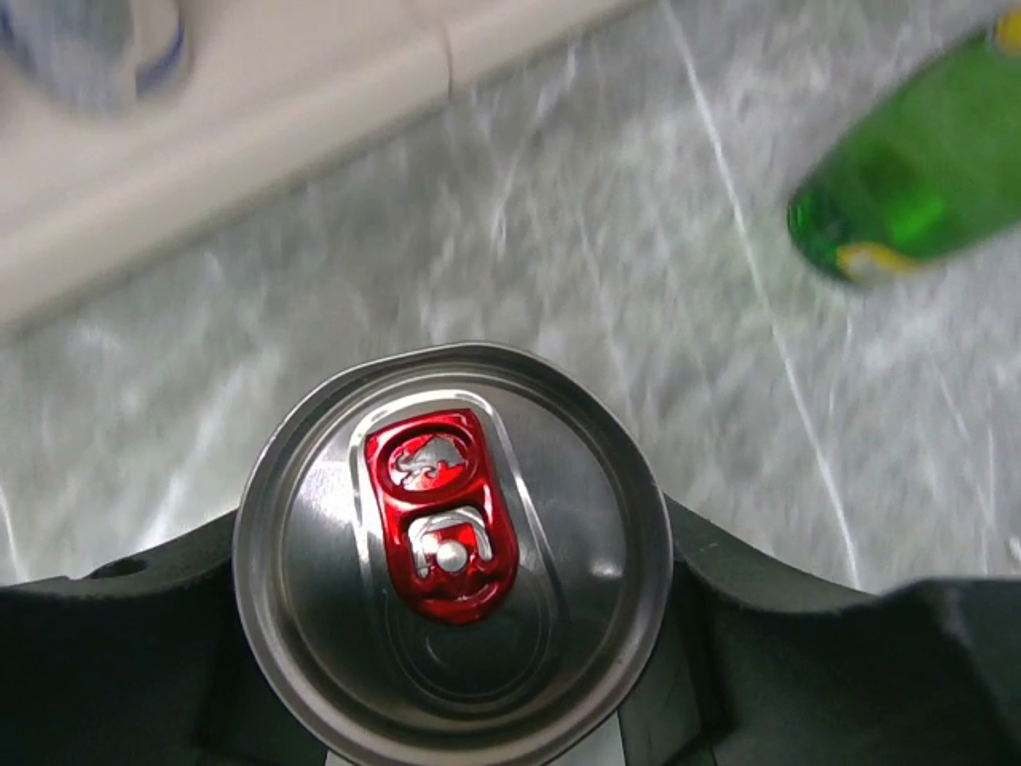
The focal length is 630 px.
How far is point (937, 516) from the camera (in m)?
0.262
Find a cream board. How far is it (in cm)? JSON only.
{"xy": [295, 80], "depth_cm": 21.7}
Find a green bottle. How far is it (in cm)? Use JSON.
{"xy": [919, 182], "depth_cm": 21.5}
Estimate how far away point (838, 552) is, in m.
0.248
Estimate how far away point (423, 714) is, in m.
0.071
